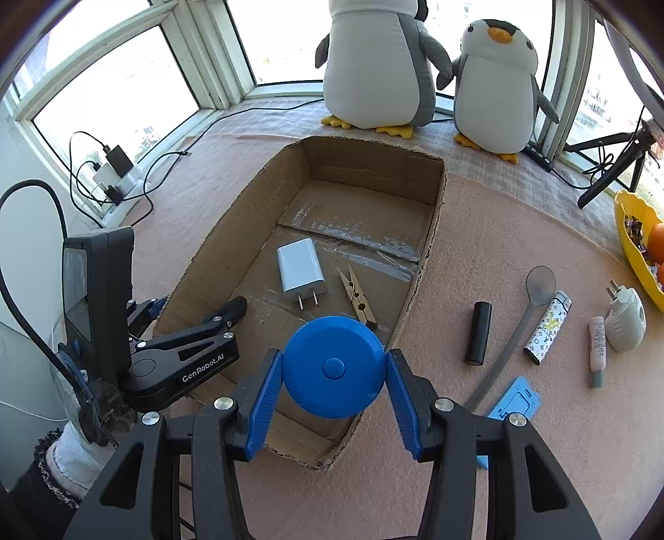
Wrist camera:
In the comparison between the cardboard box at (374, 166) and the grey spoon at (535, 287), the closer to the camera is the grey spoon.
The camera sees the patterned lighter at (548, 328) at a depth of 16.8 centimeters.
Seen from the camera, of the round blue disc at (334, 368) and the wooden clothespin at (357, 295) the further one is the wooden clothespin.
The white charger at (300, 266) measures 3.5 centimeters across.
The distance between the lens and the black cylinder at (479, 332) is 17.7 centimeters.
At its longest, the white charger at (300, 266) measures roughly 5.1 centimeters.
